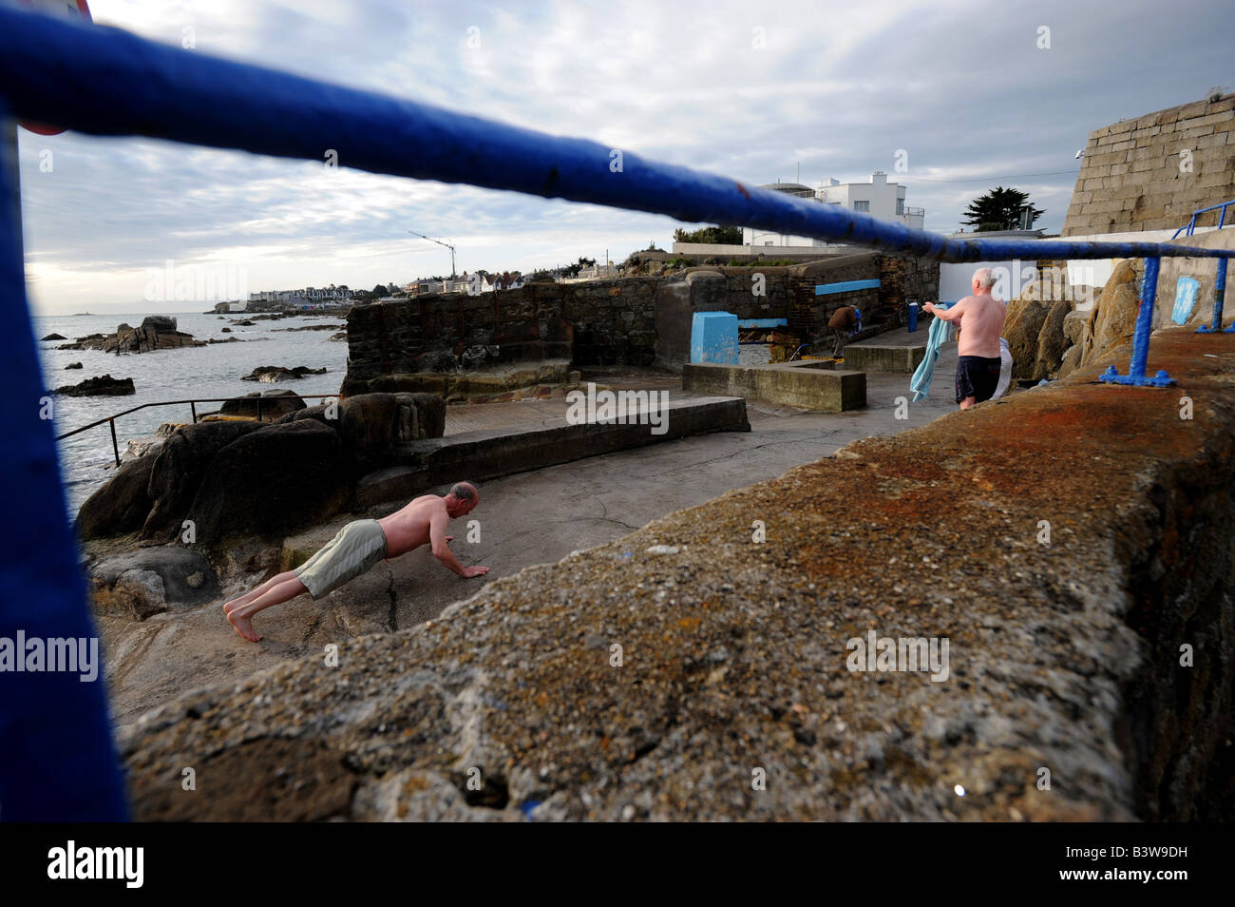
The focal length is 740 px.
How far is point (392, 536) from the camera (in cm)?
499.4
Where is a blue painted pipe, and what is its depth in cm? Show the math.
Position in the image: (1144, 320)
Endpoints: (1136, 377), (1155, 257)
Size in the image = √((1155 − 1136)² + (377 − 257)²) = 121 px
True size ≈ 69.5 cm
Distance = focal length × true size / size in the image = 740 × 69.5 / 121 = 425.0 cm
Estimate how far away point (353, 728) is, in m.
1.97
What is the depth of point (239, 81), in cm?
167.0
